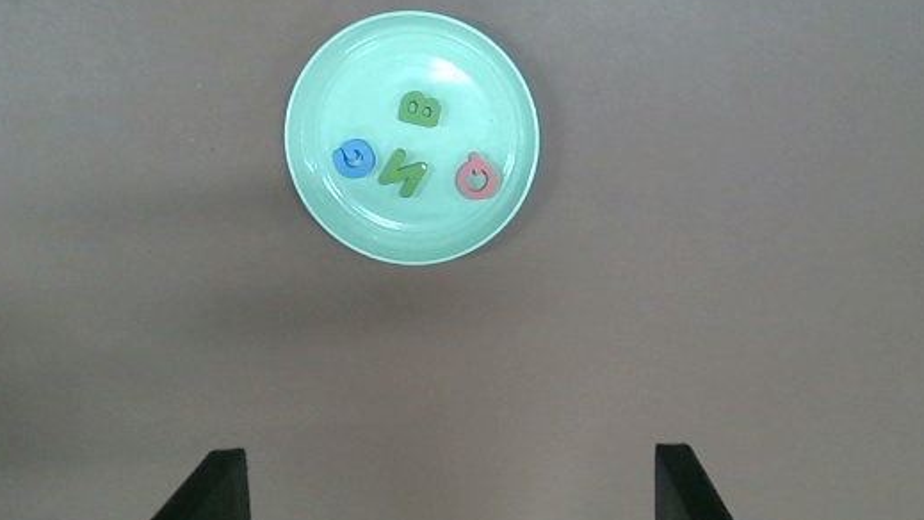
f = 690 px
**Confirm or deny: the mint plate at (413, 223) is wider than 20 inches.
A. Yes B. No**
B.

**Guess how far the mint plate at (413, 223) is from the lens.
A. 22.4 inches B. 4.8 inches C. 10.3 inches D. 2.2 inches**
A.

